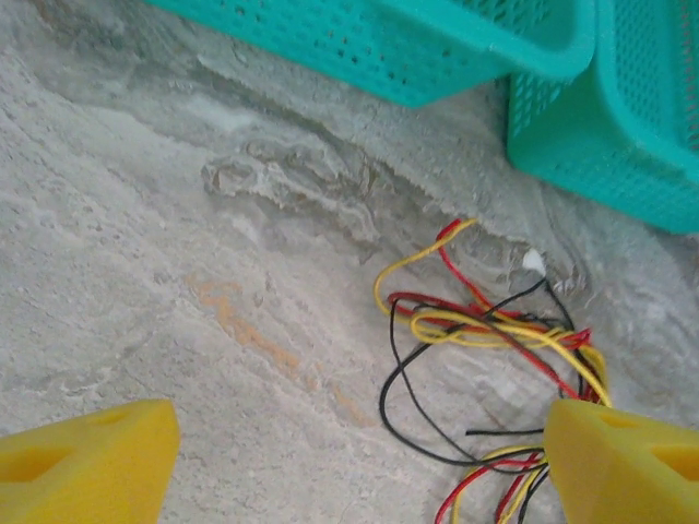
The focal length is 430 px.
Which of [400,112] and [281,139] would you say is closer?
[281,139]

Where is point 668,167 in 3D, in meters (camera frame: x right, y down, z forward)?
(0.160, -0.048, 0.215)

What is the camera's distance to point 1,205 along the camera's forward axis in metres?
0.184

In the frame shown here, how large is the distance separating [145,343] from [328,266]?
99 mm

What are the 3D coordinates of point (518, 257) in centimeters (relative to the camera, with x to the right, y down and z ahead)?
(11.4, -0.4, 29.8)

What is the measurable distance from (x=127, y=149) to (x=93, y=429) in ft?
0.564

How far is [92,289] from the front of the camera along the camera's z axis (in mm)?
192

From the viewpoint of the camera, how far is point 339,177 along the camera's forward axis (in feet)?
0.832

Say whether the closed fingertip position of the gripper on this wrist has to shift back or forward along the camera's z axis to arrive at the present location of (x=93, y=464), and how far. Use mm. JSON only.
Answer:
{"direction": "back", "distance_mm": 27}

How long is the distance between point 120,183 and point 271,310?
0.313 feet

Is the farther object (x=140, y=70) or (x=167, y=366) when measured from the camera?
(x=140, y=70)

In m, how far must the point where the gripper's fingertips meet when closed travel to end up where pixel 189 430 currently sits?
0.136

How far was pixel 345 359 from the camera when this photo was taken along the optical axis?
23.3 centimetres

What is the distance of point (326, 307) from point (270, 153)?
91 mm

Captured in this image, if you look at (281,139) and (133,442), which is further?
(281,139)

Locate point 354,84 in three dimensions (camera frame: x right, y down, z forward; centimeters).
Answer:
(0.0, -11.0, 26.4)

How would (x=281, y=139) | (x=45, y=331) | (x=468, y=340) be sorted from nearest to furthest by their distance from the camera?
(x=45, y=331), (x=281, y=139), (x=468, y=340)

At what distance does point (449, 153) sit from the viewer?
0.291m

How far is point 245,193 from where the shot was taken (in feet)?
0.751

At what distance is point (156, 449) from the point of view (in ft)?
0.281

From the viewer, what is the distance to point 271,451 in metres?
0.209

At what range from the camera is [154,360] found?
0.644 feet

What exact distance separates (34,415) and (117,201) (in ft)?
0.323

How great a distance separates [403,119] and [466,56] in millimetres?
89

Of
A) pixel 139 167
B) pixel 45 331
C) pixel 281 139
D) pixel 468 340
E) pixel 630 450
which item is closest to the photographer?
pixel 630 450

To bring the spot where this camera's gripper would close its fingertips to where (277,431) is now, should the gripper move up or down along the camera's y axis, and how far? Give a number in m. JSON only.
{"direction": "down", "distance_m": 0.049}

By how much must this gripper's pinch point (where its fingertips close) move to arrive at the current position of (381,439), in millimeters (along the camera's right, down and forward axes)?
(13, 61, 140)
